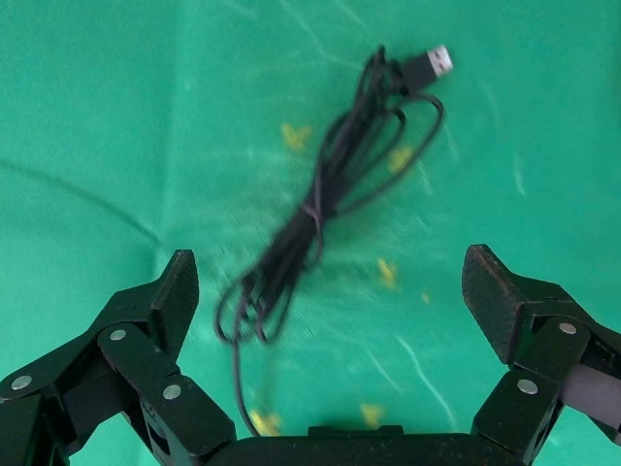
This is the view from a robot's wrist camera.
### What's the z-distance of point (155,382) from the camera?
Around 3.2 in

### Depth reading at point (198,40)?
Around 7.4 in

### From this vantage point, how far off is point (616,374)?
Around 3.8 in

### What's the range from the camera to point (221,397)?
Around 8.4 in

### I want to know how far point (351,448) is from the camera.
Around 2.6 in

